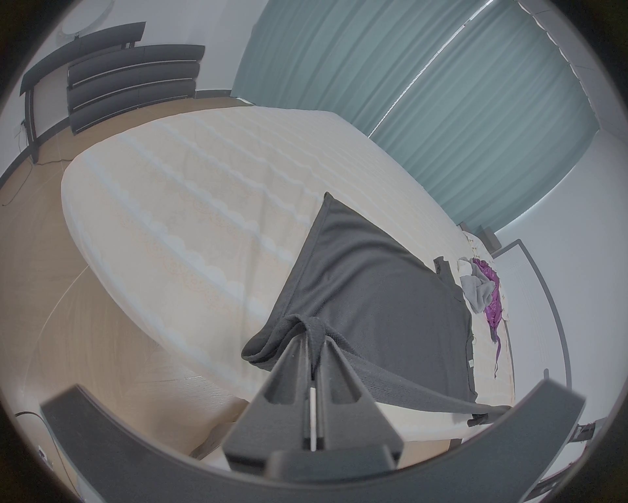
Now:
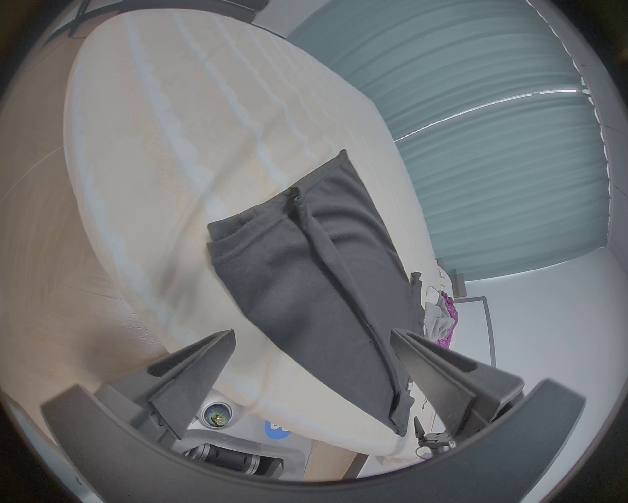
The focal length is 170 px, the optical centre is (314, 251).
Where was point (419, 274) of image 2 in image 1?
[441, 257]
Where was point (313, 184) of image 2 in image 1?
[314, 244]
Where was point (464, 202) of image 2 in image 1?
[458, 159]
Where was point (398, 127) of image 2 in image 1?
[366, 121]
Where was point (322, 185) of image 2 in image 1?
[321, 239]
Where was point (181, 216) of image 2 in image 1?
[237, 322]
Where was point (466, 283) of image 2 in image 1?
[496, 234]
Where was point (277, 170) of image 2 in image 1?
[283, 250]
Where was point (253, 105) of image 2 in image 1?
[241, 204]
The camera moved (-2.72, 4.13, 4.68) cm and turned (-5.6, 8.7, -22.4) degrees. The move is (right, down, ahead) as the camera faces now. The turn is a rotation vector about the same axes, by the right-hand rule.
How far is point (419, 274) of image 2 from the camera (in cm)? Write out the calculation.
Match in image 1: (441, 257)
Lens distortion: too large to triangulate
Depth by eye ≈ 48.4 cm
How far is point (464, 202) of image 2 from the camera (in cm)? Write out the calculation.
Match in image 1: (458, 159)
Lens distortion: too large to triangulate
Depth by eye ≈ 123.9 cm
